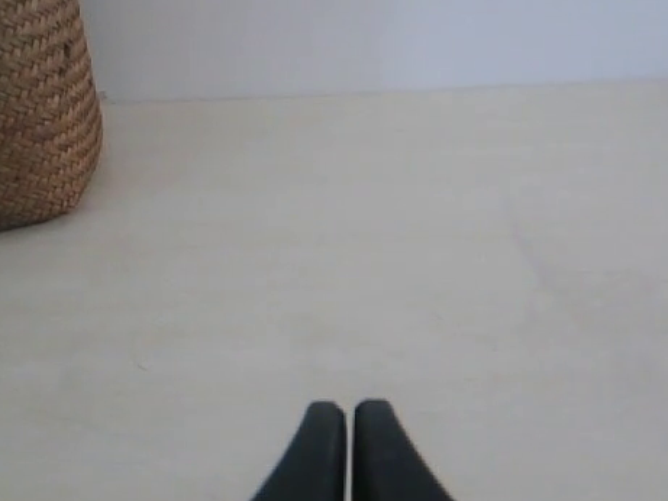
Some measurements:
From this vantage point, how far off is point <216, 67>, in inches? around 25.4 in
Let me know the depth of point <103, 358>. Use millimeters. around 390 mm
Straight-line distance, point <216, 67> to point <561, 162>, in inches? around 12.3 in
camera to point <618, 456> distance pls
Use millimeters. around 317 mm
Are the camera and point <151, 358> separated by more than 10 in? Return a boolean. true
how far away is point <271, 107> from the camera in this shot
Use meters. around 0.648 m
